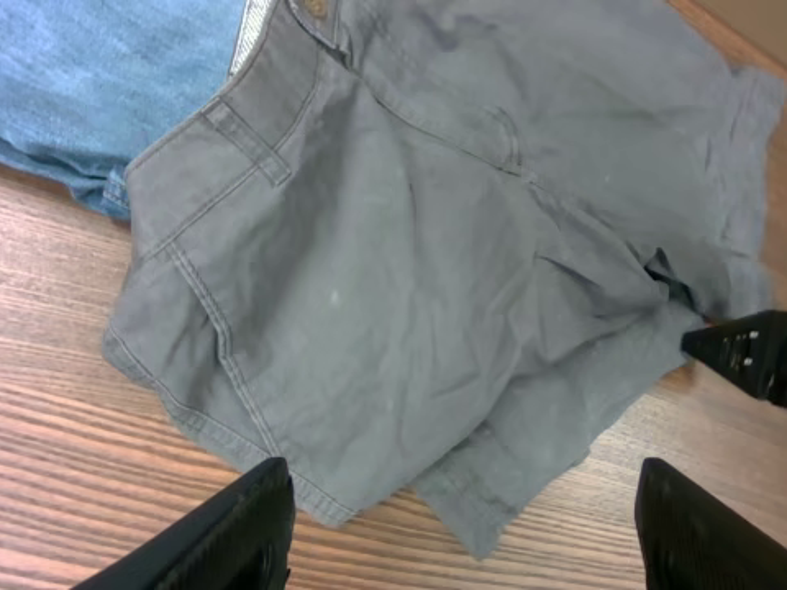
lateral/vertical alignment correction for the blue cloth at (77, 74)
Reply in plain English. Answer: Needs 0.197 m left and 0.056 m up to point at the blue cloth.
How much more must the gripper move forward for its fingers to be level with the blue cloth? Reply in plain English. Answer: Around 0.215 m forward.
